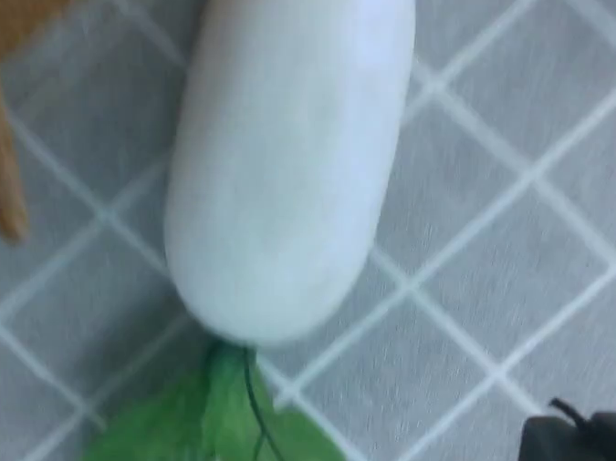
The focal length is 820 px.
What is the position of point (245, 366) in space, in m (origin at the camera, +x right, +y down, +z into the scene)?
(-0.018, 0.039, 0.234)

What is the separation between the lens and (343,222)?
20.4 cm

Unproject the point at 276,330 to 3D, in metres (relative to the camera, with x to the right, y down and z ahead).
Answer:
(-0.008, 0.025, 0.204)

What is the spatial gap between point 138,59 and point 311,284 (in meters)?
0.092

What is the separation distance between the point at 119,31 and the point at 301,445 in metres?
0.134

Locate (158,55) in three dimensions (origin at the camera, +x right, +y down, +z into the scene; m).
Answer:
(-0.045, -0.052, 0.246)

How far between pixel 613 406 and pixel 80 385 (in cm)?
15.7

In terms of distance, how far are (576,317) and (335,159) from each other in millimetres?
95

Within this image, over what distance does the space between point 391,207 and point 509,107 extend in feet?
0.150

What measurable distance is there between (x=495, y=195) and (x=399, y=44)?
6.3 cm

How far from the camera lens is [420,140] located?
24.8 centimetres

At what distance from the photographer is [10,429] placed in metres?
0.237

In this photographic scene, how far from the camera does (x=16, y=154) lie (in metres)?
0.241

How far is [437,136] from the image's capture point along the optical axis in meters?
0.248

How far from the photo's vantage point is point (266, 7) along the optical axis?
20.3 cm

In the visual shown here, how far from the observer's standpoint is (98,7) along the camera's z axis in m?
0.244

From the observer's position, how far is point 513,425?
244 millimetres

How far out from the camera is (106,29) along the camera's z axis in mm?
245
